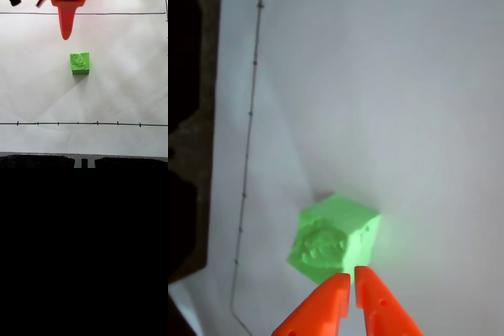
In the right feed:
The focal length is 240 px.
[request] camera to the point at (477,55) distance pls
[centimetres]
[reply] Maybe 7.2 centimetres.
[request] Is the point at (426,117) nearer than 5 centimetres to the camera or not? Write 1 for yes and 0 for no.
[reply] 0
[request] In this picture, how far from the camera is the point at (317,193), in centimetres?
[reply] 14.2 centimetres, roughly.
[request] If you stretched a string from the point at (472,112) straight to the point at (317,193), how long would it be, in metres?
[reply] It's about 0.091 metres.
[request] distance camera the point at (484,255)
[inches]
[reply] Maybe 3.3 inches.
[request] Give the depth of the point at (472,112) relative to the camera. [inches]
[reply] 3.0 inches or so.
